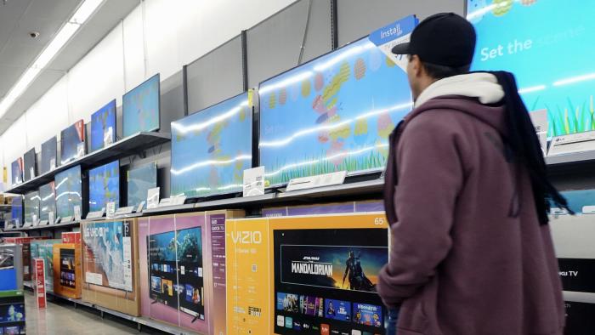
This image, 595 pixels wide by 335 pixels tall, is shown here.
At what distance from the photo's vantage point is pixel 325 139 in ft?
8.77

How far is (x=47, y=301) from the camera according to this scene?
7152 mm

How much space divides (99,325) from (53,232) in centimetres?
495

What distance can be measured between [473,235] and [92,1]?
233 inches

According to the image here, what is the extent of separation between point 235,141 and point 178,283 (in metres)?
1.22

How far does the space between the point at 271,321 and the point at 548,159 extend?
1.49 m

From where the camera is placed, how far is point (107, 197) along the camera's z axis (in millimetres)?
5945

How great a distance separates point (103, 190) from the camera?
6090 millimetres

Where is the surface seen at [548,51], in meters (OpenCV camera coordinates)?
(0.94, -0.43, 1.68)

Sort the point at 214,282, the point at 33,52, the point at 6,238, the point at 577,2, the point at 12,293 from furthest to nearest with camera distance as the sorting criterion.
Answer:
the point at 6,238, the point at 33,52, the point at 12,293, the point at 214,282, the point at 577,2

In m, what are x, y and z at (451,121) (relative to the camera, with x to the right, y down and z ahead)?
(0.35, -0.11, 1.03)

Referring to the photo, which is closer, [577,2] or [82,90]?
[577,2]

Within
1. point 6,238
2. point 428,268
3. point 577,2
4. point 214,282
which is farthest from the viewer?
point 6,238

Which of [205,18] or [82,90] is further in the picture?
[82,90]

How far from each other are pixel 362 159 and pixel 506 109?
4.47 feet

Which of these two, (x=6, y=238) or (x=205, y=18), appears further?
(x=6, y=238)

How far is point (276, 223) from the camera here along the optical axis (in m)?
2.35

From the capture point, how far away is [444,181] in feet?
3.25

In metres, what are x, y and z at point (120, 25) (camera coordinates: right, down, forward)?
(-2.48, -1.98, 6.31)

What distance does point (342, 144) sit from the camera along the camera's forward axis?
2555 millimetres

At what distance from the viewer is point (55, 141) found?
8.39m

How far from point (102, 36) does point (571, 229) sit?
23.1 ft

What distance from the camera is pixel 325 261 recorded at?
211 cm
